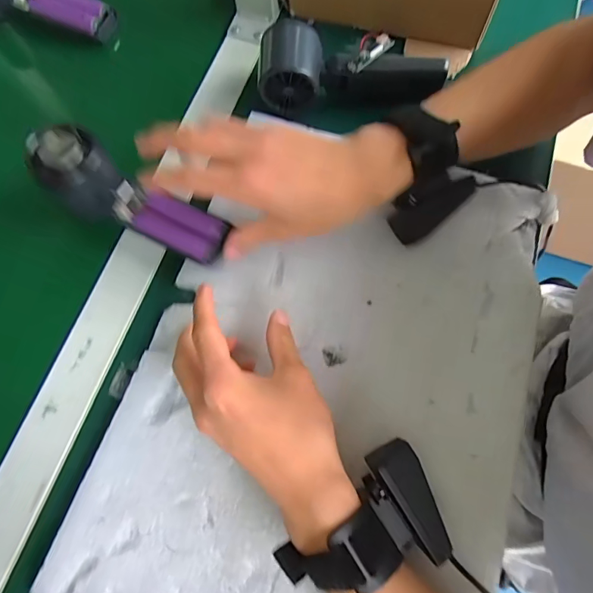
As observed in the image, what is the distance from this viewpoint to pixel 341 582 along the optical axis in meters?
0.204

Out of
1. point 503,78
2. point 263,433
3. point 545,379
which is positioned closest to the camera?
point 263,433

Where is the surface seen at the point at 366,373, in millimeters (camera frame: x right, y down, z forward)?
(53, 59, 306)

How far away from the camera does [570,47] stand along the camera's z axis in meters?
0.307

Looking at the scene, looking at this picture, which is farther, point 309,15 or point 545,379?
point 309,15

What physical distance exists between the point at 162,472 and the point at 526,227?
0.345 m

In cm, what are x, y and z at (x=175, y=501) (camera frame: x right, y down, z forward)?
(-8.1, 13.8, 27.4)

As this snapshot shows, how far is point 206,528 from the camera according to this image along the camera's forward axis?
0.269m

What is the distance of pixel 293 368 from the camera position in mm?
255

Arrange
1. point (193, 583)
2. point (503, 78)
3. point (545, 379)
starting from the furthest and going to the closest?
1. point (545, 379)
2. point (503, 78)
3. point (193, 583)

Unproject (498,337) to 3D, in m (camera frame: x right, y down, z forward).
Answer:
(0.154, 0.032, 0.305)

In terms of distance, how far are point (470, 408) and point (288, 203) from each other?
0.642 feet

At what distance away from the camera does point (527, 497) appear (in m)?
0.355

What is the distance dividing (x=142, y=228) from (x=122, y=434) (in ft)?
0.505

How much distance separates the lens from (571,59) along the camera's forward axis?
0.310 metres

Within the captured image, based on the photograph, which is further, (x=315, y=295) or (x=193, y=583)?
(x=315, y=295)

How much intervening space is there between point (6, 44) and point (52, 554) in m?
0.525

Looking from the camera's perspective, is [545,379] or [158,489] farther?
[545,379]

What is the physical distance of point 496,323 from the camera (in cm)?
30.8

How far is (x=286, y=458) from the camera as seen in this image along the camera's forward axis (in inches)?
8.66

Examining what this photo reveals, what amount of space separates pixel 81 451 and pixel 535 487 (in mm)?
372

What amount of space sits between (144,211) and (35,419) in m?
0.174

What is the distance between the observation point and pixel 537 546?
349 millimetres
